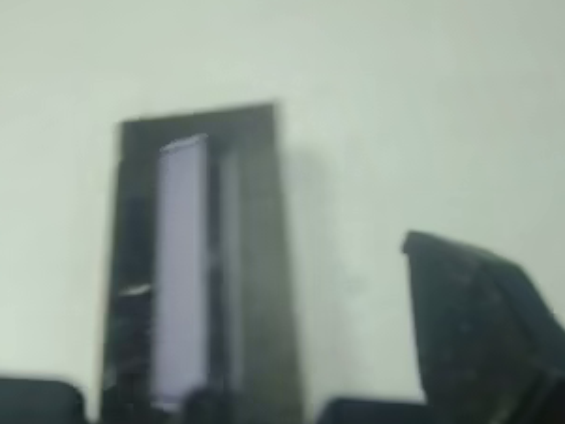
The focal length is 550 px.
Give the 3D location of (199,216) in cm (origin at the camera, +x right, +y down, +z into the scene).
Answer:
(-2.3, 0.1, 15.7)

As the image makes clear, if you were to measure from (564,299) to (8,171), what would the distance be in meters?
0.192

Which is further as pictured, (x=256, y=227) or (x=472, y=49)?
(x=472, y=49)

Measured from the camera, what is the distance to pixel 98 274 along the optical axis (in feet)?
0.592

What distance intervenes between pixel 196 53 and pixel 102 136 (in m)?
0.052

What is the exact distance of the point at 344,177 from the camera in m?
0.198

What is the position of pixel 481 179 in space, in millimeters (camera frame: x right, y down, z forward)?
(61, -9, 195)

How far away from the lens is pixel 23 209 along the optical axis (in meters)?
0.196

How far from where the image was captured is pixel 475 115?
209mm

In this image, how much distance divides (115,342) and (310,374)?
5.8 centimetres

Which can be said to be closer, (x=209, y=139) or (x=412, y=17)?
(x=209, y=139)

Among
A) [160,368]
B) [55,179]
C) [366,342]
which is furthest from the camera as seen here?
[55,179]

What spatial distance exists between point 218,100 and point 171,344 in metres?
0.113

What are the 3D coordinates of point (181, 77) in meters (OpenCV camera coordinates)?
(-0.041, -0.054, 0.227)

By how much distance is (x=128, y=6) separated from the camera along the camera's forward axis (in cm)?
25.2

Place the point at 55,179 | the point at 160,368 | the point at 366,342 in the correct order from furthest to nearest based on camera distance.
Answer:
the point at 55,179 → the point at 366,342 → the point at 160,368

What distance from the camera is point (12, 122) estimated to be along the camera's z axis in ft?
0.721

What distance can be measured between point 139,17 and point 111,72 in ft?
0.104

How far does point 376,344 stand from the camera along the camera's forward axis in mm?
166

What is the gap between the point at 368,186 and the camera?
0.196m

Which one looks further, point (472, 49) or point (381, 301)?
point (472, 49)

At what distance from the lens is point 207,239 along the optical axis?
0.503ft

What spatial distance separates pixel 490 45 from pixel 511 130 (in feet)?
0.126
